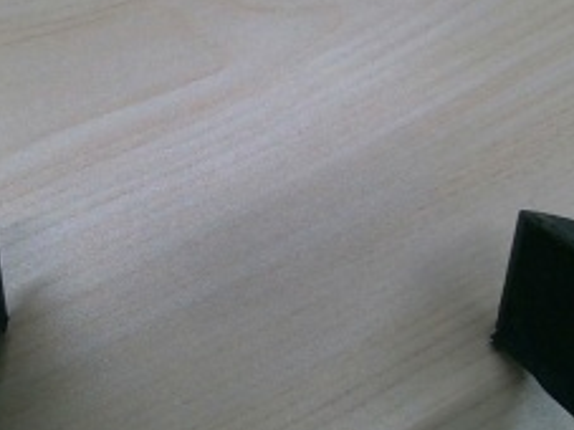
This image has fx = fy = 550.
### the camera and point (537, 330) less than 18 cm apart?
[A] Yes
[B] No
[A] Yes

### the camera and point (180, 330) less than 4 cm apart?
[A] No
[B] Yes
[A] No

### the camera and point (453, 18) less than 20 cm apart?
[A] Yes
[B] No
[A] Yes

### the camera and point (302, 325) less than 5 cm apart?
[A] Yes
[B] No
[B] No

### the camera and point (489, 13) less than 27 cm apart?
[A] Yes
[B] No
[A] Yes

### the camera and point (226, 385) less than 5.7 cm apart?
[A] No
[B] Yes
[A] No

